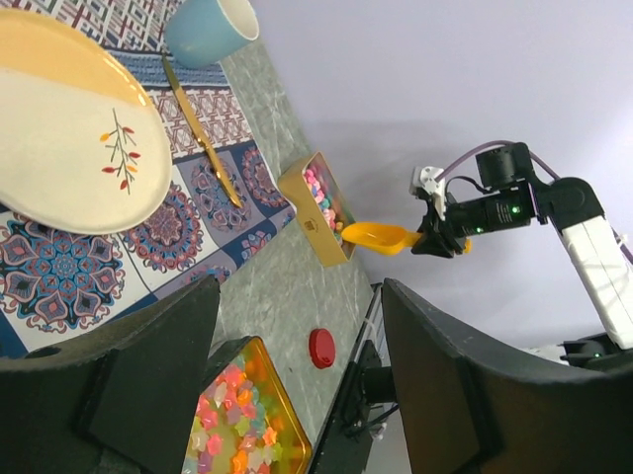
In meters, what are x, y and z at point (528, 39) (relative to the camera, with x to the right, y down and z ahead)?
(0.358, -0.336, 0.643)

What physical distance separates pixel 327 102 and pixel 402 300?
29.30 inches

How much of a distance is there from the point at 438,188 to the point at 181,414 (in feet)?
1.692

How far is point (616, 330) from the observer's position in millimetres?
510

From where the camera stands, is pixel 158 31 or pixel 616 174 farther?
pixel 616 174

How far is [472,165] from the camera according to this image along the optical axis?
2.497 ft

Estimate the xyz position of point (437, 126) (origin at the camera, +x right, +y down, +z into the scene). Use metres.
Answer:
(0.238, -0.219, 0.751)

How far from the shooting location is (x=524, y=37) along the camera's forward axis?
643 millimetres

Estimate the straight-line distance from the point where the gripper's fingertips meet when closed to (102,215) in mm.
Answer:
283

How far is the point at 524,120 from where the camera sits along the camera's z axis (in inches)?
27.44

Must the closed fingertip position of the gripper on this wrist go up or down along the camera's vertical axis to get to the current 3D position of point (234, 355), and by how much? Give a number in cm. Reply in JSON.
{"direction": "down", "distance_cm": 10.1}

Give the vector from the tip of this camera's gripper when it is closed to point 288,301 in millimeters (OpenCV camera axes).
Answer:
(-35, 77, 444)

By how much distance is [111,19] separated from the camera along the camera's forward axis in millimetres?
433

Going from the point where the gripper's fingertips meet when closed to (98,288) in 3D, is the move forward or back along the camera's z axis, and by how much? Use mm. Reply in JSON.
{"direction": "forward", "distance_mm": 192}

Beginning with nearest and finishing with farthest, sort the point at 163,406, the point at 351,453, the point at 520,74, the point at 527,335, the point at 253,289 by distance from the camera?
the point at 163,406 → the point at 253,289 → the point at 351,453 → the point at 520,74 → the point at 527,335

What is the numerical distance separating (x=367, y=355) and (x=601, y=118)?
0.595m

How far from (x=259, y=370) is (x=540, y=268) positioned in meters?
0.648

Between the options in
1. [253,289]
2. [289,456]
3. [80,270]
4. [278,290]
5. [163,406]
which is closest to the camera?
[163,406]

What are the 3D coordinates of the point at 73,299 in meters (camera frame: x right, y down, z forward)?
(-0.202, 0.050, 0.321)

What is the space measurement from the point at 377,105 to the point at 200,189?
44.0 centimetres

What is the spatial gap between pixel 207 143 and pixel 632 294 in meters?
0.594

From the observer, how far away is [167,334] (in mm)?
100

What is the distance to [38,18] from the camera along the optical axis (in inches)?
13.60

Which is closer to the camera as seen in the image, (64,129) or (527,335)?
(64,129)

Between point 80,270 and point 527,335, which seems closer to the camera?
point 80,270

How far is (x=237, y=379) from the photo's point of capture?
442 mm

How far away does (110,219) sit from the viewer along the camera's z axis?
361mm
